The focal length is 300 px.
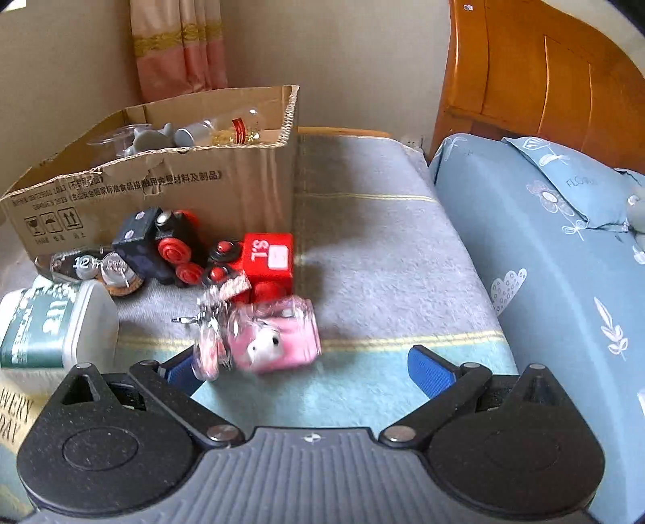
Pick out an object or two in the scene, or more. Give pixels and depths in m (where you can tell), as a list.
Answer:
- green-labelled white bottle (48, 327)
- wooden headboard (544, 80)
- blister pack (93, 266): 0.162 m
- open cardboard box (169, 194): 0.161 m
- small bottle (226, 129): 0.265 m
- pink keychain case (274, 337): 0.125 m

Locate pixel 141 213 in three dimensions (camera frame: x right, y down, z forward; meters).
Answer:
(-0.103, -0.038, 0.157)

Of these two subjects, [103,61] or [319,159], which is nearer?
[319,159]

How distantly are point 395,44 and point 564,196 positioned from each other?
700 mm

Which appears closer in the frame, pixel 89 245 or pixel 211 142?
pixel 89 245

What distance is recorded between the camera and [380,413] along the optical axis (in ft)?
0.426

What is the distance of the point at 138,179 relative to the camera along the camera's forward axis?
0.496 ft

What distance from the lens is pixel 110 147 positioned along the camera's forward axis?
0.251 m

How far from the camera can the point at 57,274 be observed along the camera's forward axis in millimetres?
146

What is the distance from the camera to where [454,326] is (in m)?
0.165

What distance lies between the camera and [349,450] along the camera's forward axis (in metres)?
0.049

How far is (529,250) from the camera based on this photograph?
0.428 meters

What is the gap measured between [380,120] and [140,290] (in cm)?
102.8

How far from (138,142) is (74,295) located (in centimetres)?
15.1

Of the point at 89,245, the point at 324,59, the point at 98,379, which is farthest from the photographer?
the point at 324,59

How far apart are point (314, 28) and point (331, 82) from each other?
0.690 feet

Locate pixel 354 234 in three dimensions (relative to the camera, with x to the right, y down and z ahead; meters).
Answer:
(0.032, -0.031, 0.223)

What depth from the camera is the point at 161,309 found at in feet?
0.557
